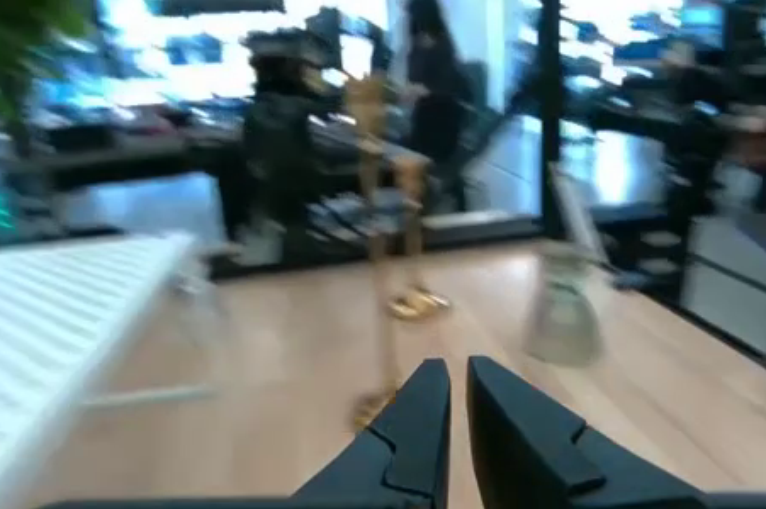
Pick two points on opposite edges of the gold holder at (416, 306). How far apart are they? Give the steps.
Actual size ≈ 16.4 cm
Edge pixels: (418, 158), (418, 319)
Size in pixels = 319 - 158 = 161 px
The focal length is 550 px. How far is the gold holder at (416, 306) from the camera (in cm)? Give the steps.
Distance from the camera = focal length * actual size / size in pixels = 550 * 16.4 / 161 = 56.0 cm
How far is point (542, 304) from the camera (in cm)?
48.5
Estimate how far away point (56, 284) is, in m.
0.331
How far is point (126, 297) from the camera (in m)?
0.300
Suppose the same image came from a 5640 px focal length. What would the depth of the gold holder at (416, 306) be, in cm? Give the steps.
Distance from the camera = focal length * actual size / size in pixels = 5640 * 16.4 / 161 = 574.5 cm
